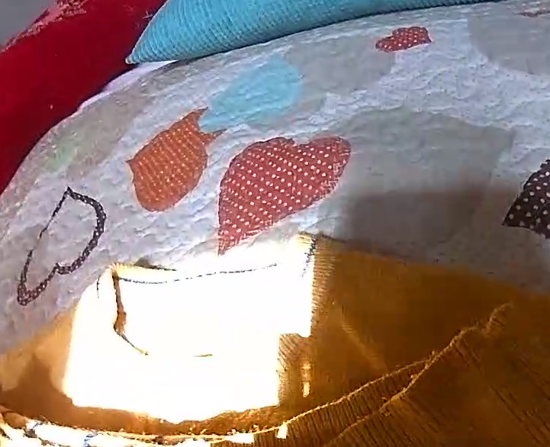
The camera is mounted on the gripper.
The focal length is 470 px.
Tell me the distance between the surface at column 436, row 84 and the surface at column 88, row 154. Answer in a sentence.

In the real scene, the surface at column 436, row 84 and the surface at column 88, row 154 are separated by 34.2 cm, point to point.

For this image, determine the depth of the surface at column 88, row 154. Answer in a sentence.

The camera sees the surface at column 88, row 154 at a depth of 46.0 cm.

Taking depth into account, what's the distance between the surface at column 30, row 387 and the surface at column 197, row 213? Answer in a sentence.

A straight line from the surface at column 30, row 387 to the surface at column 197, row 213 would be 14.5 cm long.

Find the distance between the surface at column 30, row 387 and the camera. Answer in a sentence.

The surface at column 30, row 387 sits 23.9 cm from the camera.

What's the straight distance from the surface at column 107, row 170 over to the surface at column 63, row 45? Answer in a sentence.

A straight line from the surface at column 107, row 170 to the surface at column 63, row 45 would be 37.4 cm long.

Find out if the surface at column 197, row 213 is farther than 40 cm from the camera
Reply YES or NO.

NO

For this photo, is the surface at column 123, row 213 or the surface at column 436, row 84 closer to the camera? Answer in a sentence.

For the surface at column 123, row 213 versus the surface at column 436, row 84, closer to the camera is the surface at column 436, row 84.

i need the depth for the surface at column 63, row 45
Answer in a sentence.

The camera's distance to the surface at column 63, row 45 comes out to 64.2 cm.

